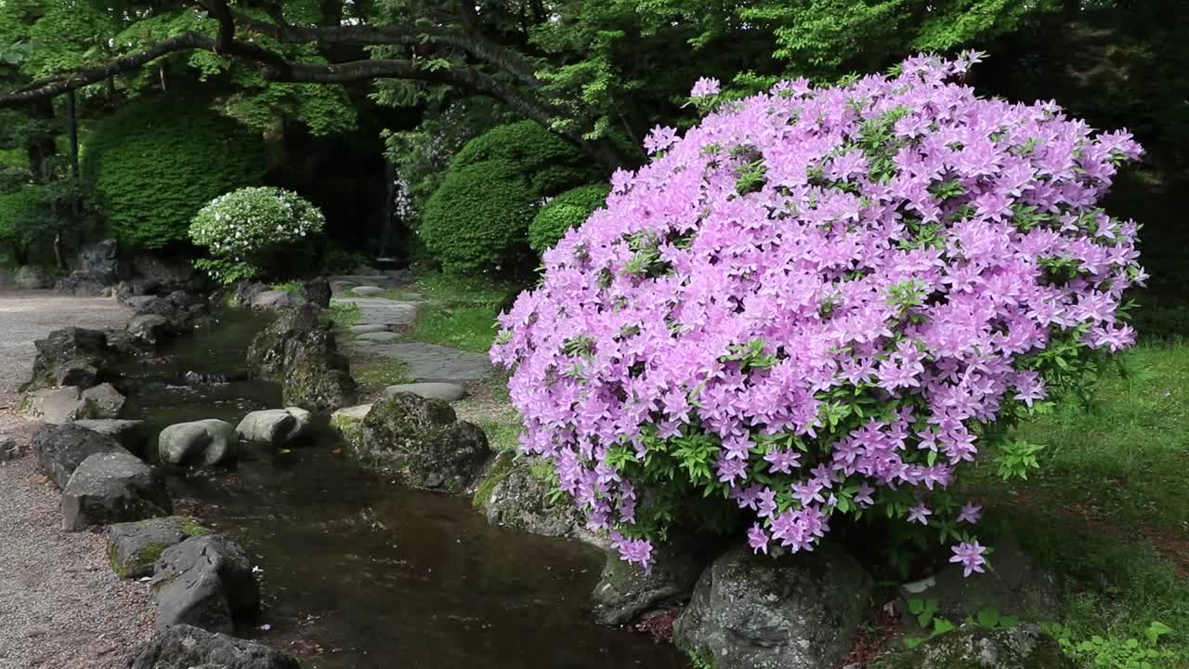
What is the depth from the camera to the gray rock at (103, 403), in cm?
766.0
